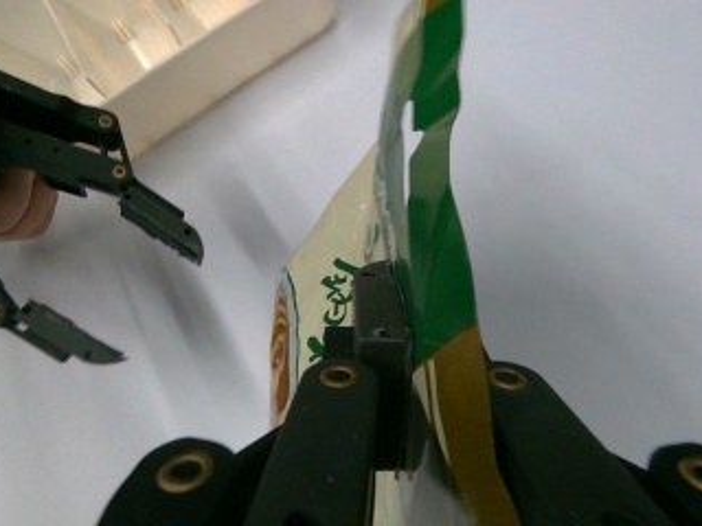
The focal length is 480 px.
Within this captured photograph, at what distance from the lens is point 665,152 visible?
22.7 cm

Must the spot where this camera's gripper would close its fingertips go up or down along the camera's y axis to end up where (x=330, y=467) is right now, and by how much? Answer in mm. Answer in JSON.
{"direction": "down", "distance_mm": 18}

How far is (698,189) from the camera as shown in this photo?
21.6 centimetres

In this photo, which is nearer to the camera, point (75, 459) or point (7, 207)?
point (7, 207)

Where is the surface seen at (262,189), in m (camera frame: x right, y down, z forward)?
(-0.053, -0.044, 0.282)

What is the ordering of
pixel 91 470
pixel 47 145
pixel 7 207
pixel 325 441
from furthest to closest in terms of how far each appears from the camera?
pixel 91 470 → pixel 7 207 → pixel 47 145 → pixel 325 441

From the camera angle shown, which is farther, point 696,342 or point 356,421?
point 696,342

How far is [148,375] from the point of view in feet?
0.811

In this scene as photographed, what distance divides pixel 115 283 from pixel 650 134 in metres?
0.300

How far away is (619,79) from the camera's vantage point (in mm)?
252

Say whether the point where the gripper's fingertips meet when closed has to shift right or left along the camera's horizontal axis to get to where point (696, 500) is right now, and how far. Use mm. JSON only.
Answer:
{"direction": "right", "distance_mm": 32}

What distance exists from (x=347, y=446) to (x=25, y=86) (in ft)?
0.670

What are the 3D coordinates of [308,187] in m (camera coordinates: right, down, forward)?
(-0.025, -0.043, 0.274)

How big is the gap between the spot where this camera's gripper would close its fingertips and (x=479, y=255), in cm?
12.9

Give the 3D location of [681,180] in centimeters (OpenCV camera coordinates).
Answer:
(15.2, -3.8, 21.9)

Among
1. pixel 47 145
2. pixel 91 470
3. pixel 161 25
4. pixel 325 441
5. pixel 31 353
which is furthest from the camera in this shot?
pixel 161 25

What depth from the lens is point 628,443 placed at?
18.0cm

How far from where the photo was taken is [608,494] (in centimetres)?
5.3

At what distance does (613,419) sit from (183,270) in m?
0.223

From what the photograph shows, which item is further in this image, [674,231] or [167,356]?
[167,356]

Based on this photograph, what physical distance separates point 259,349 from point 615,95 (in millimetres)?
225

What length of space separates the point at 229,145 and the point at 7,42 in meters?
0.189

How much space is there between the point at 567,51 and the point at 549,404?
261 millimetres

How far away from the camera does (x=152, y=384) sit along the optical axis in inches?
9.62

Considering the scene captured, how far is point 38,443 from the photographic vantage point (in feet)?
0.809

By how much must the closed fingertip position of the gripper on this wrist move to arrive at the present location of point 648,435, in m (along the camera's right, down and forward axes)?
(0.105, 0.059, 0.068)

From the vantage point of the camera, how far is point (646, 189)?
222mm
